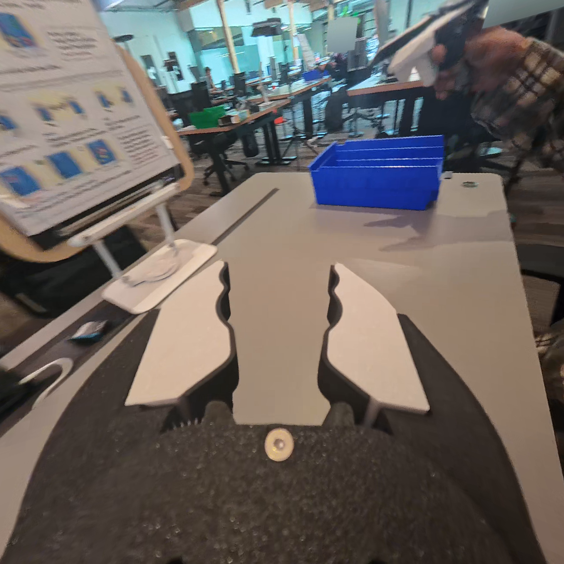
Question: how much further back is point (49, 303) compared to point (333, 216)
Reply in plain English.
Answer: Taking point (333, 216) as the reference, point (49, 303) is farther away by 41.0 centimetres.

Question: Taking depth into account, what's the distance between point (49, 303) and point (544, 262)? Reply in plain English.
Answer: The distance separating point (49, 303) and point (544, 262) is roughly 157.4 centimetres.

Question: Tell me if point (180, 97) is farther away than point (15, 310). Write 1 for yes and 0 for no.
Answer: 1

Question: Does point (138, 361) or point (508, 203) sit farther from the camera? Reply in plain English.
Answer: Of the two, point (138, 361) and point (508, 203), the farther is point (508, 203).

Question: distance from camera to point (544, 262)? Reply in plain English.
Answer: Seen from the camera, point (544, 262) lies at a depth of 42.8 centimetres.

